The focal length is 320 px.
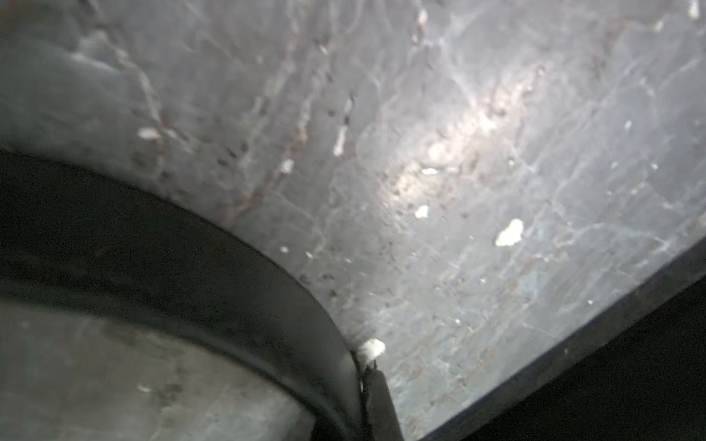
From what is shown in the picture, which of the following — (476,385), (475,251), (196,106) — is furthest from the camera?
(476,385)

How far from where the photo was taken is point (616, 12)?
0.062 meters

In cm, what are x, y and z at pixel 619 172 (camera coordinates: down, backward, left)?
(-1.1, -8.0, -6.8)

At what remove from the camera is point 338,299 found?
0.082 m

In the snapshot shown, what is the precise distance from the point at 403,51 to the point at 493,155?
1.19 inches

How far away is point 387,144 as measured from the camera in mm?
66

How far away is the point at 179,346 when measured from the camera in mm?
79

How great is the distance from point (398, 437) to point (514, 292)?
4.9 centimetres

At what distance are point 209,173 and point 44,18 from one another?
30 millimetres

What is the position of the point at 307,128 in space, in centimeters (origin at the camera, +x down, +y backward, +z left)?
(-1.7, -6.2, 0.9)

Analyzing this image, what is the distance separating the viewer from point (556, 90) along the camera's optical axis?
2.66 inches

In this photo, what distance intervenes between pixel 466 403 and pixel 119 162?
123mm

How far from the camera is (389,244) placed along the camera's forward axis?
77 millimetres

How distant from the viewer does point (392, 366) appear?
9.7 cm

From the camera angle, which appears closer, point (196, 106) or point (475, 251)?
point (196, 106)

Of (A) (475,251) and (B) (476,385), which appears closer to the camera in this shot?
(A) (475,251)

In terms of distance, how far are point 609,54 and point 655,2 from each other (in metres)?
0.011

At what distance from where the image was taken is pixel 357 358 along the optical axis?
93mm

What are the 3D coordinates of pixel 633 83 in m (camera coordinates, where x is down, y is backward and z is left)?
(-0.029, -0.070, -0.063)

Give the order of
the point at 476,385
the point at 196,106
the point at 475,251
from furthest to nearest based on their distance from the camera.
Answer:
the point at 476,385 > the point at 475,251 > the point at 196,106

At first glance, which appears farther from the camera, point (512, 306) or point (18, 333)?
point (512, 306)

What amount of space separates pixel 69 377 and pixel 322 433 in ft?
0.204

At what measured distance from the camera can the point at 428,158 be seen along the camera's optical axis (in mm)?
69
